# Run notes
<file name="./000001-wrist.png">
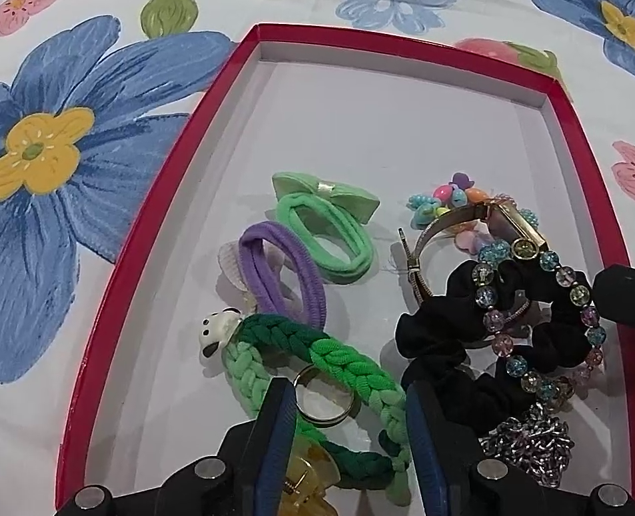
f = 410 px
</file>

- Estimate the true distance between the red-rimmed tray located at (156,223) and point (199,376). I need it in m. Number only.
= 0.067
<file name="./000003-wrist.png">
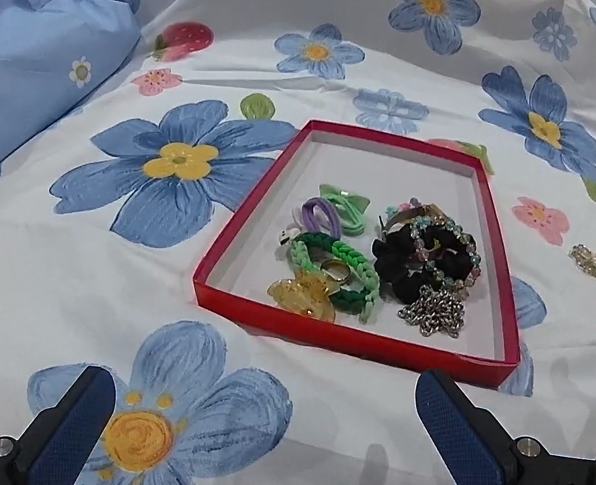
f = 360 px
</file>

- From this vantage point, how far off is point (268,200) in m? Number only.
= 0.324
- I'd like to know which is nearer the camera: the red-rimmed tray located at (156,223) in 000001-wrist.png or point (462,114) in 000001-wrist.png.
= red-rimmed tray located at (156,223) in 000001-wrist.png
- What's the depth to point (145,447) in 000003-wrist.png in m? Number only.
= 0.135
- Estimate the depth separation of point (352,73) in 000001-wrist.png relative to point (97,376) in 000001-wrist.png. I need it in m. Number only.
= 0.126
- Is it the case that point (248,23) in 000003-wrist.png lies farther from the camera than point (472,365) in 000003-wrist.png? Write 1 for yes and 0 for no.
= 1
